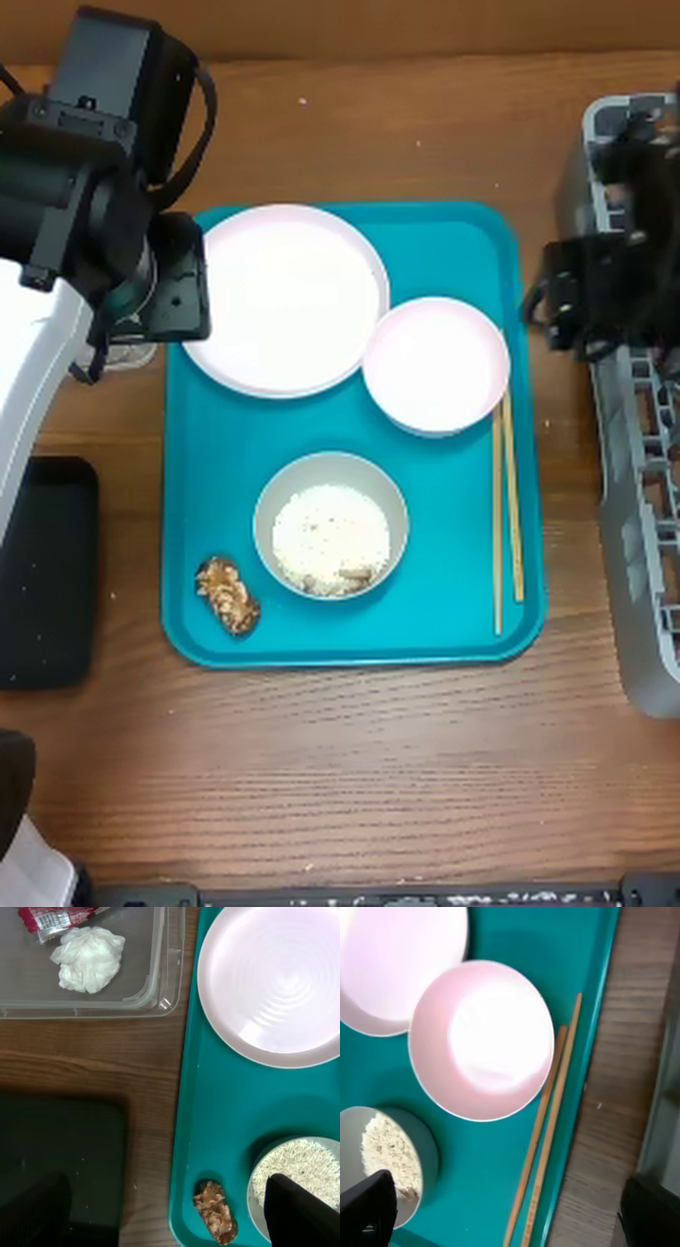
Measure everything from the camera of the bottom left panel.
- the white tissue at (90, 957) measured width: 7.4 cm
